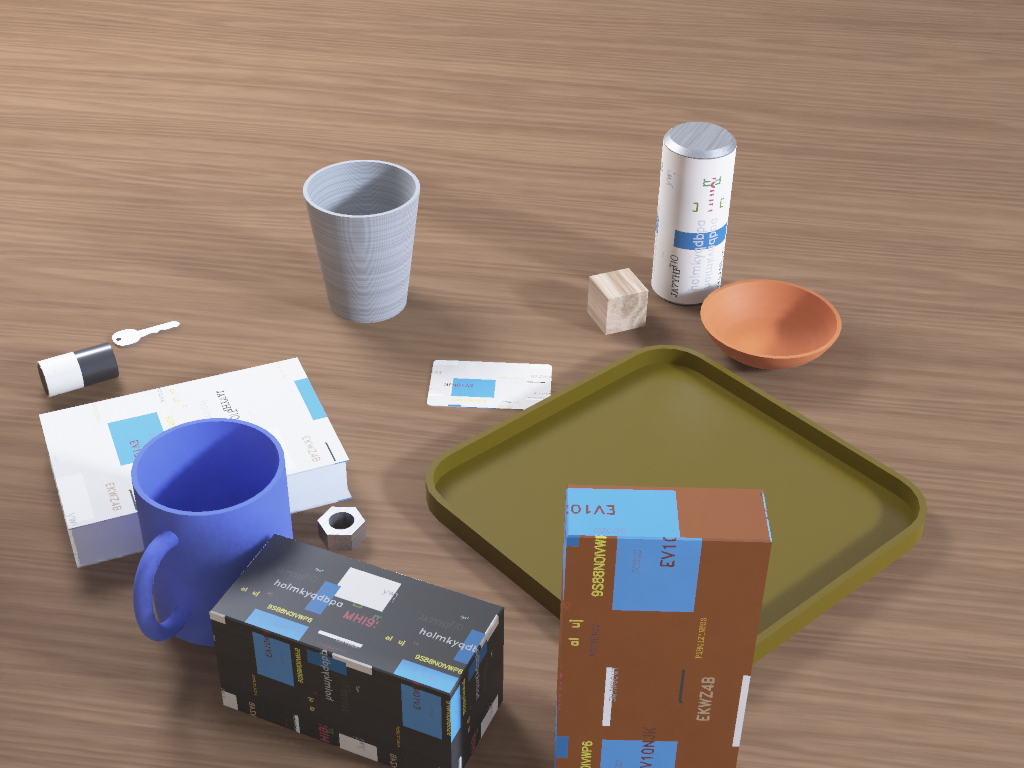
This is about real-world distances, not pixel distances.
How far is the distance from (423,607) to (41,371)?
39.5cm

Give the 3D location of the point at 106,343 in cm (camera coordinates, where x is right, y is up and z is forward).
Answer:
(-28.6, 2.9, 104.7)

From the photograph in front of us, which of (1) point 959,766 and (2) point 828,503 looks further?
(2) point 828,503

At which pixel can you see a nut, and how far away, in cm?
[342, 536], 91.0 cm

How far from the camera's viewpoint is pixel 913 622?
2.872ft

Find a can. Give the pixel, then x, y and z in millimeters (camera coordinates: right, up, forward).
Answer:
[692,212], at (132, 126, 1086)

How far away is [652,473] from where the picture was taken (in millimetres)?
976

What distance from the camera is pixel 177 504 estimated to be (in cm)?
88.0

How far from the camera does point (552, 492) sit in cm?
96.0

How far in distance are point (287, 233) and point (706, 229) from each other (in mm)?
351

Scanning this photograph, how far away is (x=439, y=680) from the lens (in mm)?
738

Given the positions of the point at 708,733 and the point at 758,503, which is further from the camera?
the point at 708,733

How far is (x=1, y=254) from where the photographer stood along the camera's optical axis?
1187 millimetres

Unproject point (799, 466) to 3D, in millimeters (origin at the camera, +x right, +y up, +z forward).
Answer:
(191, -55, 984)

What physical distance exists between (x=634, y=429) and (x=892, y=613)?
0.221m

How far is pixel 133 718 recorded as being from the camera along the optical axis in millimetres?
810

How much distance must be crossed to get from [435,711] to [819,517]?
31.9 cm

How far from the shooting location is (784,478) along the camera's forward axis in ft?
3.195
